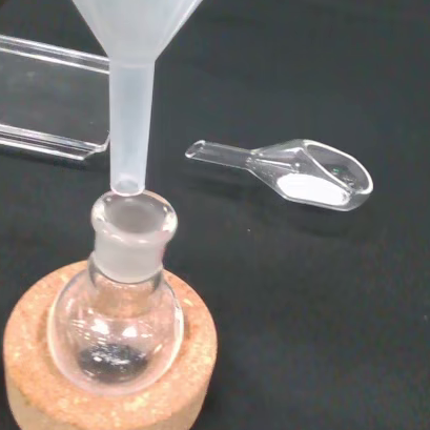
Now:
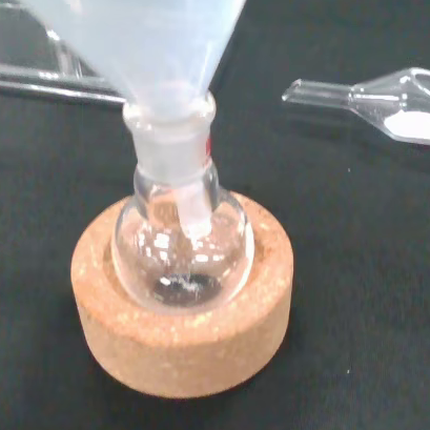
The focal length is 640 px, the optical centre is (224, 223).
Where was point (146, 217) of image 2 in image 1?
[89, 306]
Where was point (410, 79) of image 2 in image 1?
[302, 149]
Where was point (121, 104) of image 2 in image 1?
[19, 150]
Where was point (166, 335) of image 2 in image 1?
[107, 420]
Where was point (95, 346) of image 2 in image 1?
[27, 425]
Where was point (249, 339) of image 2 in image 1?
[181, 415]
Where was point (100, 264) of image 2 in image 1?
[34, 346]
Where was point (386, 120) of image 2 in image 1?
[279, 181]
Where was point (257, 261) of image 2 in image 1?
[184, 338]
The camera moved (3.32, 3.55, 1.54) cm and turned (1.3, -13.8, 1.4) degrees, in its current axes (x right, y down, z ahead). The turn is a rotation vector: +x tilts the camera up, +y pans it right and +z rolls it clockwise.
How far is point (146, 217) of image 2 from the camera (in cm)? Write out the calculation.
In image 1: (89, 306)
Lens distortion: small
Without the rotation = (89, 306) rotated by (-1.3, 13.8, -1.4) degrees = (247, 320)
Disparity in y = 320 - 217 = 103 px
Pixels from centre = 320 - 223 = 97 px
Depth = (focal length · move down - pixels from centre · move ahead) / disparity = (640 · 3.55 - 97 · 1.54) / 103 = (2272 - 149.38) / 103 = 2122.62 / 103 = 20.6 cm
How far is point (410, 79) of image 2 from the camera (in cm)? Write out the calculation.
In image 1: (302, 149)
Lens distortion: small
Without the rotation = (302, 149) rotated by (-1.3, 13.8, -1.4) degrees = (464, 156)
Disparity in y = 156 - 79 = 77 px
Pixels from centre = 156 - 223 = -67 px
Depth = (focal length · move down - pixels from centre · move ahead) / disparity = (640 · 3.55 - (-67) · 1.54) / 77 = (2272 - (-103.18)) / 77 = 2375.18 / 77 = 30.8 cm
